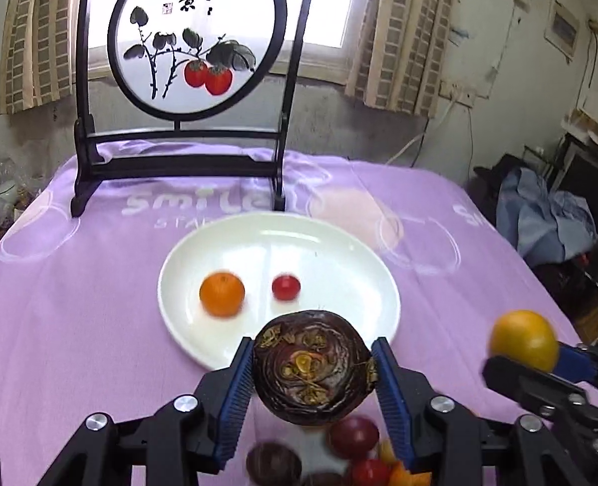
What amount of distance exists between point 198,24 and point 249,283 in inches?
14.68

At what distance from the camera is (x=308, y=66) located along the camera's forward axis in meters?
0.968

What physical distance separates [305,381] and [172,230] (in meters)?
0.357

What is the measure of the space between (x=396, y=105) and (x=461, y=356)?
2.820 ft

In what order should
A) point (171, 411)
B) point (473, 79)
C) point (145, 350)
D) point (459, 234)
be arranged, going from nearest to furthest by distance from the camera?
1. point (171, 411)
2. point (145, 350)
3. point (459, 234)
4. point (473, 79)

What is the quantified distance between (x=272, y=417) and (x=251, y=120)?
1044 mm

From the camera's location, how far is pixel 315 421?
9.4 centimetres

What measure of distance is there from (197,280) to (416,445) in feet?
1.017

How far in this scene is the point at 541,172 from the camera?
1.113 m

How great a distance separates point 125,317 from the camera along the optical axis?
0.281 metres

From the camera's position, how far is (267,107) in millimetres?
1049

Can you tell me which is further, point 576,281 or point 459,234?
point 576,281

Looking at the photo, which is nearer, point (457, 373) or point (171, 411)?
point (171, 411)

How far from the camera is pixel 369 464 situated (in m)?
0.183

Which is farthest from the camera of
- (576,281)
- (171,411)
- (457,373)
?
(576,281)

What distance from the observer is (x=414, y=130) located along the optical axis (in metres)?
1.150

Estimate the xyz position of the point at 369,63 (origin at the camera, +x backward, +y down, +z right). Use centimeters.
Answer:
(-85.8, -58.5, 21.9)

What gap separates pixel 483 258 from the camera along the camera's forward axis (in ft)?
1.507

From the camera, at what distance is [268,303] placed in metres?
0.329

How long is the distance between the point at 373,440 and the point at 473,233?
45.5cm

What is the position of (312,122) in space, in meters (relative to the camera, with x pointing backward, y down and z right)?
(-1.109, -0.459, 0.048)

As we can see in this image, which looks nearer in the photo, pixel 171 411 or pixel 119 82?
pixel 171 411

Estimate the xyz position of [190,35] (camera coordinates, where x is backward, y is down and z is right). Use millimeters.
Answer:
(-355, -306, -160)
